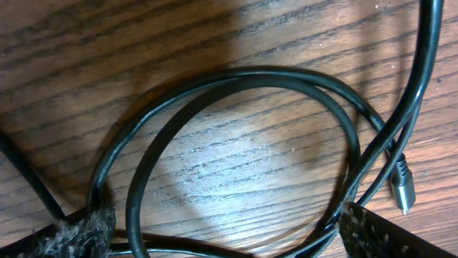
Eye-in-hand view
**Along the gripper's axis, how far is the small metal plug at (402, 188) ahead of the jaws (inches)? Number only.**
0.8

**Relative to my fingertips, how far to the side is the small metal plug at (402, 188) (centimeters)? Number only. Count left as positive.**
-8.8

